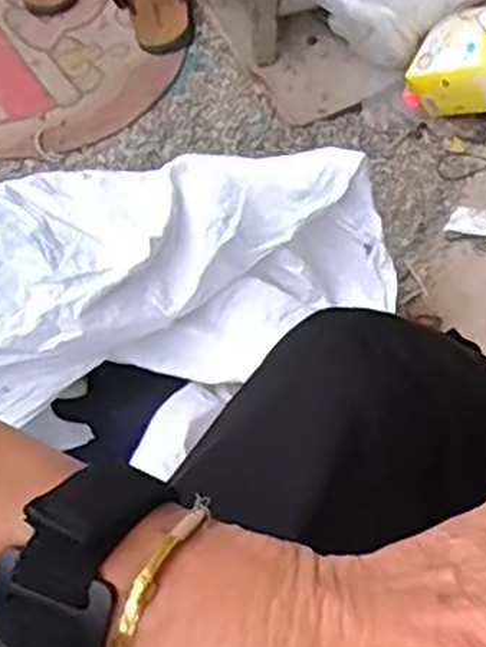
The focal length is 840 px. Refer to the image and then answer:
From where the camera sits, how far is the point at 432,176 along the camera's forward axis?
98.4 cm

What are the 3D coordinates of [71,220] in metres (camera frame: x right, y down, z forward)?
(-0.131, -0.080, 0.672)

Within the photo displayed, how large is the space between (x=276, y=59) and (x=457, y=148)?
0.266 m

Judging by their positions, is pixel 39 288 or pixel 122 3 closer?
pixel 39 288

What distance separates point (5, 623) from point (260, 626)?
7.3 cm

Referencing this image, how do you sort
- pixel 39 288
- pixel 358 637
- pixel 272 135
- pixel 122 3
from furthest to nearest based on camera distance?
pixel 122 3
pixel 272 135
pixel 39 288
pixel 358 637

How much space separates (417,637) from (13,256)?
0.478 meters

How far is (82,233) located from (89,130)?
0.432 m

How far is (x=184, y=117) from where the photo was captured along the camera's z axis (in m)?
1.059

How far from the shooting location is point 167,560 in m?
0.240

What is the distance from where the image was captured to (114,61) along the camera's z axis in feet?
3.714

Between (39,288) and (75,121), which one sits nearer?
(39,288)

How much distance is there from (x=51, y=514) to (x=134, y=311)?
440 mm

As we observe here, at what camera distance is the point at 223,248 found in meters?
0.693

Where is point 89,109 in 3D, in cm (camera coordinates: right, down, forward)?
(-18.7, -26.7, 107.4)

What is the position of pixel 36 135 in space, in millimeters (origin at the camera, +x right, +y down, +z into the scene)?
(-244, -226, 1044)

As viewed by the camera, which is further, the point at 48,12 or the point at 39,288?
the point at 48,12

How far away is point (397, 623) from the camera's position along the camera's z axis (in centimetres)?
23.3

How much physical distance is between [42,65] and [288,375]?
84.5 centimetres

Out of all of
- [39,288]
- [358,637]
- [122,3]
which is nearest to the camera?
[358,637]

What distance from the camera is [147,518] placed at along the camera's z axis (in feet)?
0.823

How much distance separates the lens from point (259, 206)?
0.702 m

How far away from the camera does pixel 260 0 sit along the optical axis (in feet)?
3.292
